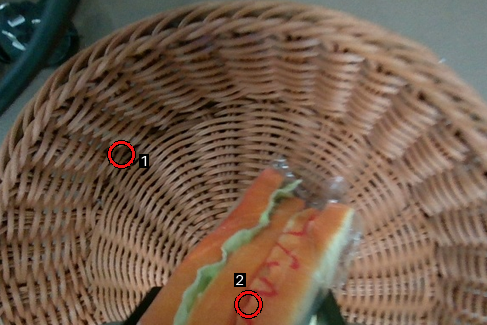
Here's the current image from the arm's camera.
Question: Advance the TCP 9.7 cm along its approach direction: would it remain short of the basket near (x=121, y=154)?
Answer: no

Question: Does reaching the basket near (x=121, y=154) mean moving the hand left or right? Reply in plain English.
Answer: I'm going with left.

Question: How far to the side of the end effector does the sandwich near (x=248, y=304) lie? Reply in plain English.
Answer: Approximately 0.6 cm to the right.

